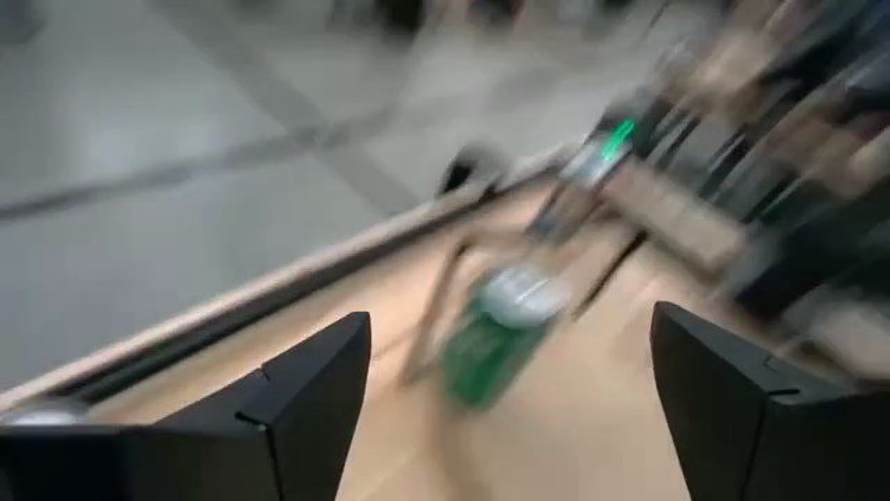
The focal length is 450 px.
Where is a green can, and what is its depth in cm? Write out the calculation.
Pixel: (518, 301)
Edges: (463, 311), (530, 358)
Apparent size = √((530 − 463)² + (358 − 311)²) = 82 px
True size ≈ 5.7 cm
Depth = focal length × true size / apparent size = 450 × 5.7 / 82 = 31.3 cm
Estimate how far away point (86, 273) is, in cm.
133.6
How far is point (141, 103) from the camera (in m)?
1.953
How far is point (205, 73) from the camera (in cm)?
223.9
